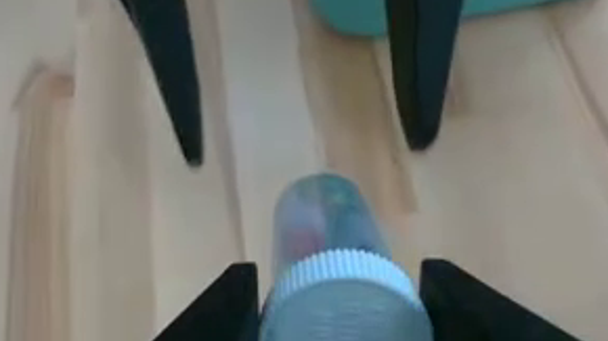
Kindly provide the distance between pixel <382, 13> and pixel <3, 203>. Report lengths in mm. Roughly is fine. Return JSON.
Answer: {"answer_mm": 229}
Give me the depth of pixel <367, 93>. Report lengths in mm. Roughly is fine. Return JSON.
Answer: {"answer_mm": 375}
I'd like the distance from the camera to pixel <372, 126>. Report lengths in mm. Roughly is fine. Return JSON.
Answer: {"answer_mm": 363}
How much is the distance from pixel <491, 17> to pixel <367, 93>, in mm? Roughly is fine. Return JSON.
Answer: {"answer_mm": 84}
